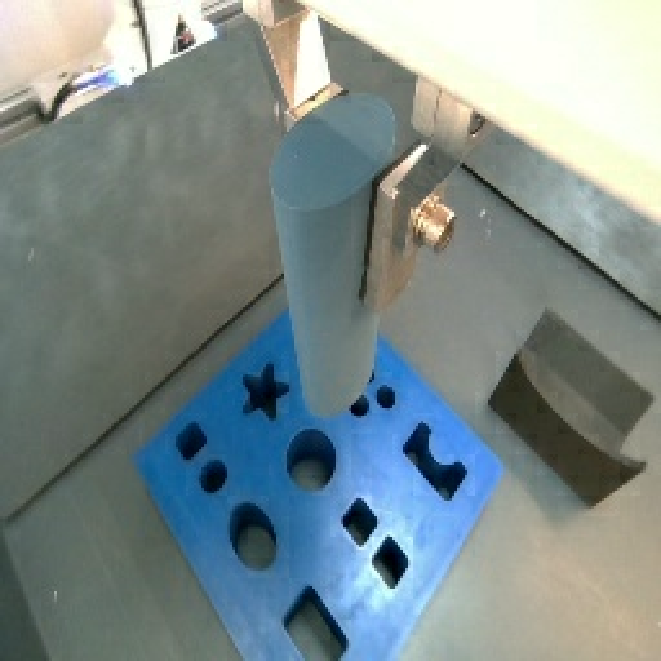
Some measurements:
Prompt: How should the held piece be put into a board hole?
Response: Line it up with the matching hole, then lower it gently.

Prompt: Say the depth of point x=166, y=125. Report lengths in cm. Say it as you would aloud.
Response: Forty-four centimetres.

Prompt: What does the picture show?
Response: A gripper holds a grey-blue oval rod above a blue board with shaped holes, with a dark block with a curved cutout lying nearby.

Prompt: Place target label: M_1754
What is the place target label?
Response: M_1754

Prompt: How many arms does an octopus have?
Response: An octopus has eight arms.

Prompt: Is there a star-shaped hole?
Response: Yes, there is.

